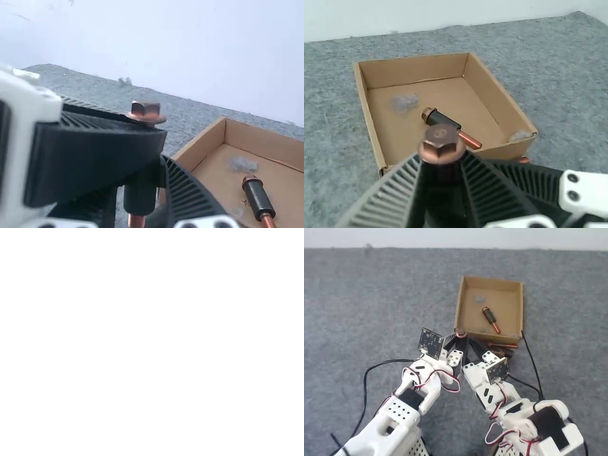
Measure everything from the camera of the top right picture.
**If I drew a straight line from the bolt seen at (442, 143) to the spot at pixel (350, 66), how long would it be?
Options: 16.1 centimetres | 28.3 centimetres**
28.3 centimetres

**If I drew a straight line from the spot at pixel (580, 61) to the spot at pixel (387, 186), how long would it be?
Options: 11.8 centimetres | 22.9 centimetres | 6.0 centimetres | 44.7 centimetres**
44.7 centimetres

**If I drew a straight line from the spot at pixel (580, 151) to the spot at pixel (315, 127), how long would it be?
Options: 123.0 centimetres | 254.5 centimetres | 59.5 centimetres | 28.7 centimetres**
28.7 centimetres

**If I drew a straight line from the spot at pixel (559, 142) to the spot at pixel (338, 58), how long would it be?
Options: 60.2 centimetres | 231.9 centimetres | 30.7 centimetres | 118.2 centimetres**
30.7 centimetres

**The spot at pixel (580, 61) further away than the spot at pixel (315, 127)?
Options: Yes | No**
Yes

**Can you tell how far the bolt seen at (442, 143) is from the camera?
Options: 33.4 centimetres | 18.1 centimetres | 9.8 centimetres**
9.8 centimetres

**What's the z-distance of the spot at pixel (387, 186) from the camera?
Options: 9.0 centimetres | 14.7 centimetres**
9.0 centimetres

